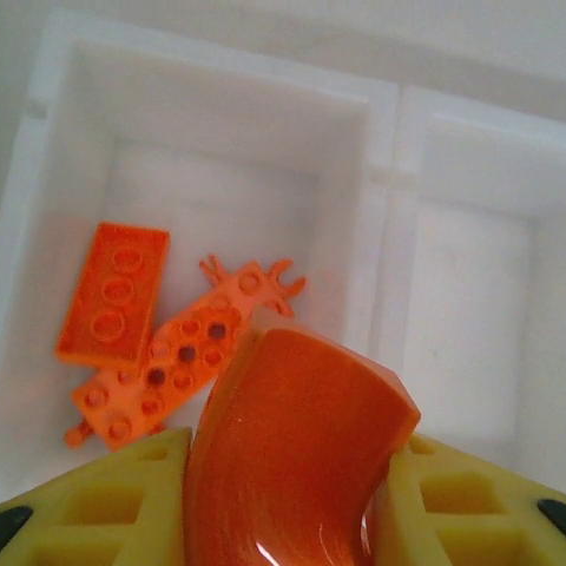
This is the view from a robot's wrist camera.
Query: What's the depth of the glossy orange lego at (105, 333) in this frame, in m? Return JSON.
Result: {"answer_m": 0.182}
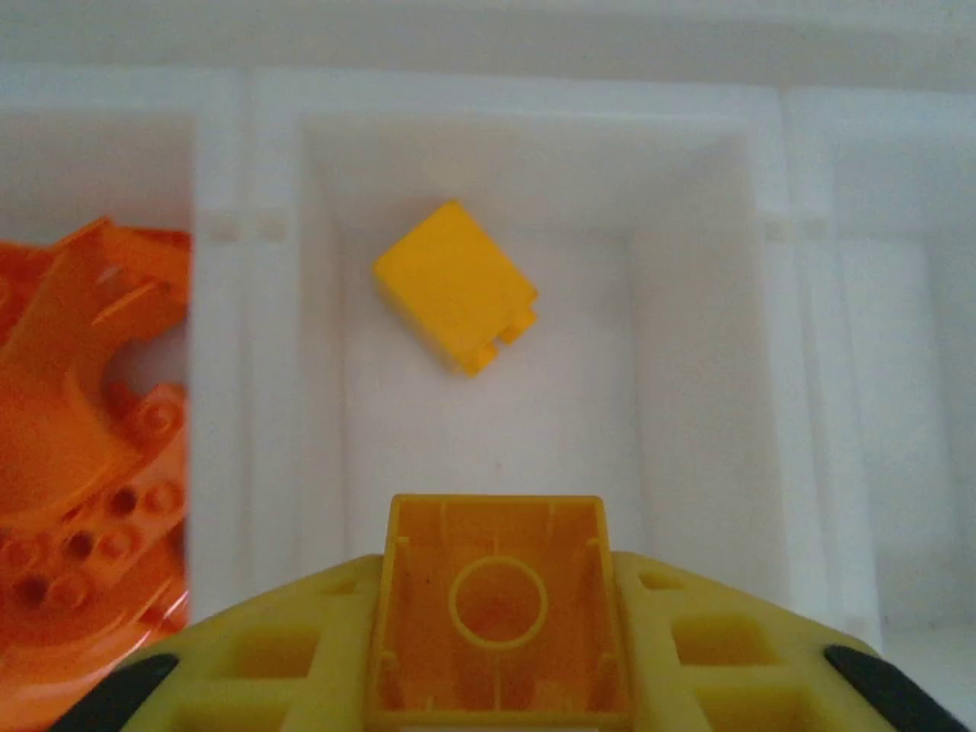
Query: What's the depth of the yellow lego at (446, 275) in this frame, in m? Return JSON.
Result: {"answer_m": 0.168}
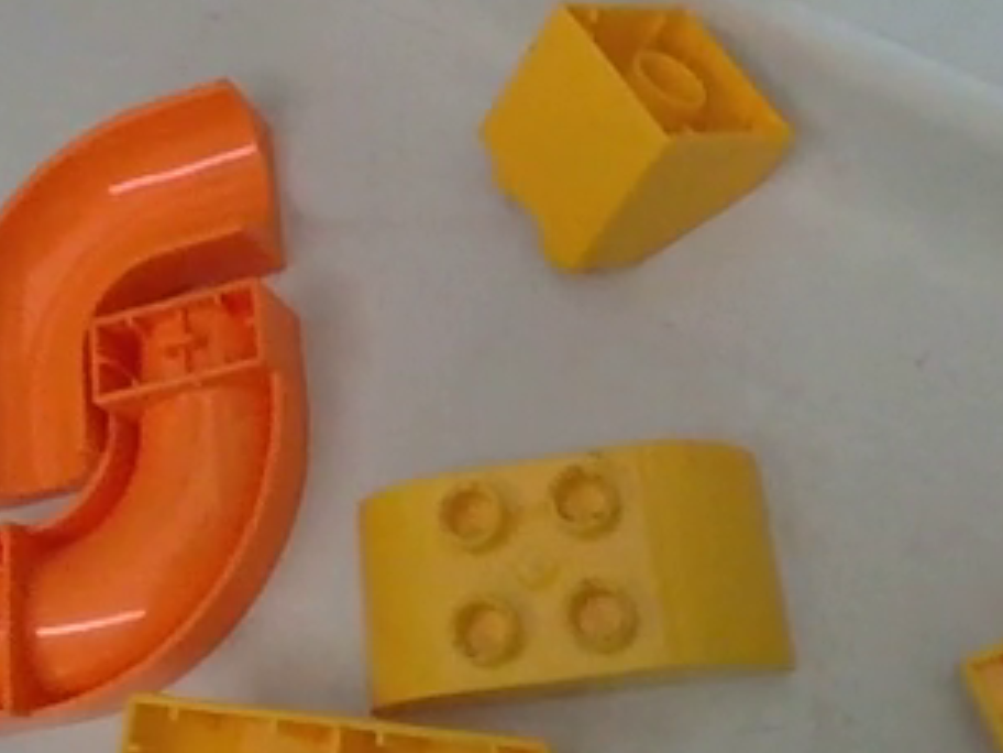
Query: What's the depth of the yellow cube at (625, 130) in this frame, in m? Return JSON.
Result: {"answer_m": 0.194}
